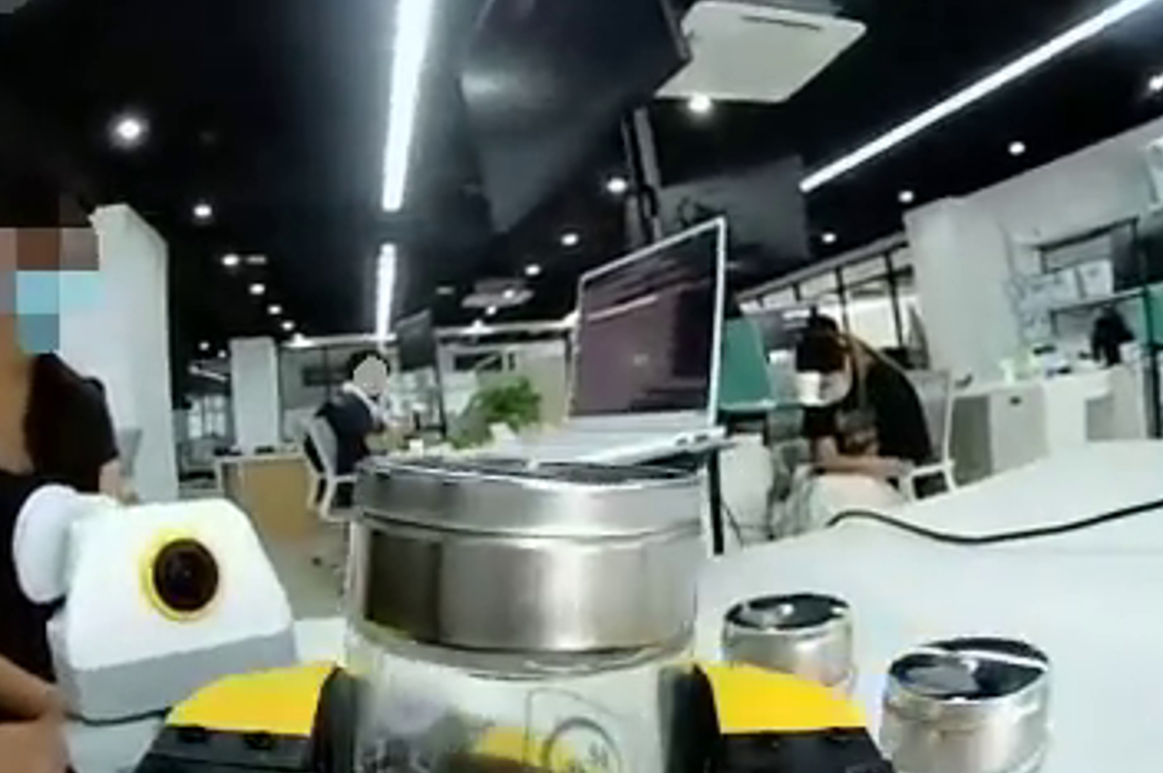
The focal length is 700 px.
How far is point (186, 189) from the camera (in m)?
4.83
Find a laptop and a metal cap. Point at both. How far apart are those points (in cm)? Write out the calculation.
Laptop: at (642, 404), depth ≈ 85.8 cm
Metal cap: at (503, 556), depth ≈ 8.0 cm
Gap across the image ≈ 16.5 cm
Depth gap = 85.8 - 8.0 = 77.8 cm
Total distance = sqrt(gap across the image^2 + depth gap^2) = sqrt(16.5^2 + 77.8^2) = 79.5 cm
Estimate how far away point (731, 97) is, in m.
3.50
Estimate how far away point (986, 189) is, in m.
4.97
